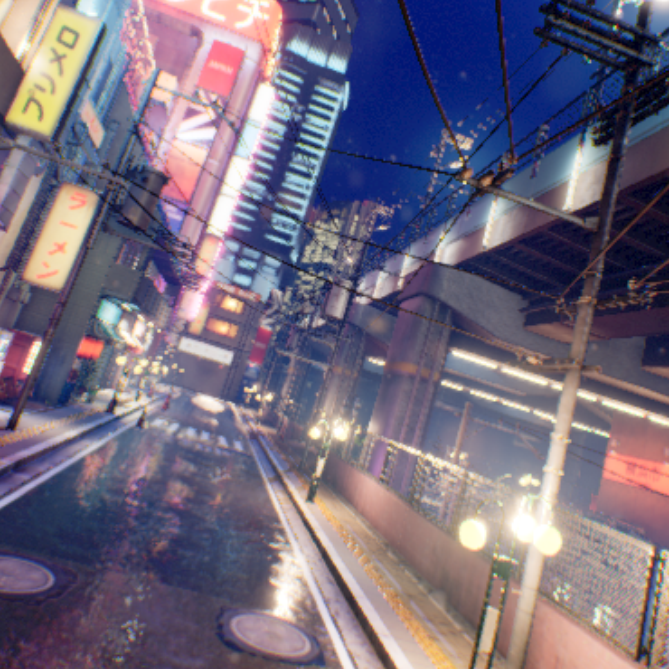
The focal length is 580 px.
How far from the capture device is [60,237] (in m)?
17.7

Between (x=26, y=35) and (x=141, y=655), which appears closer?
(x=141, y=655)

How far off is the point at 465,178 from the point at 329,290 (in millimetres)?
17431

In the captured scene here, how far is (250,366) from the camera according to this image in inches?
2741

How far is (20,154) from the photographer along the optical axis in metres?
14.3

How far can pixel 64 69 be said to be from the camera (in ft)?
33.6

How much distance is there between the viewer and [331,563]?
450 inches

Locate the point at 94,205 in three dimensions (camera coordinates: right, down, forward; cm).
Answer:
(-756, -417, 1796)

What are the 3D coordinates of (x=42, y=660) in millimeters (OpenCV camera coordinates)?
(-2650, 2909, 5651)

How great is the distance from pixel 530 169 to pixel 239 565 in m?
14.6

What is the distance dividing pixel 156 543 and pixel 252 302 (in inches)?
2369

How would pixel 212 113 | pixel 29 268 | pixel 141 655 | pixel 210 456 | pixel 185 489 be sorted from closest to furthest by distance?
pixel 141 655, pixel 185 489, pixel 29 268, pixel 210 456, pixel 212 113

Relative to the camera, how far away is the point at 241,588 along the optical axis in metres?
9.06

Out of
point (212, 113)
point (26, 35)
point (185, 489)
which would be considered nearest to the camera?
point (26, 35)

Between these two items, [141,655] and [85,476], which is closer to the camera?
[141,655]

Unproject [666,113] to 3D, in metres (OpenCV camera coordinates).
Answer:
(7.29, -4.91, 12.17)

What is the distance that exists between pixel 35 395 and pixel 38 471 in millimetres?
10142

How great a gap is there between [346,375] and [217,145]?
21.3m

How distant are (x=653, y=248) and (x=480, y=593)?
10854 mm

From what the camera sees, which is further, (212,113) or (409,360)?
(212,113)

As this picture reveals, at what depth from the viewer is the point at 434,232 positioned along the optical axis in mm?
26647

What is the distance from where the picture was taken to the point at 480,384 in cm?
3927

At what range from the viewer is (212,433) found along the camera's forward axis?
94.9 feet
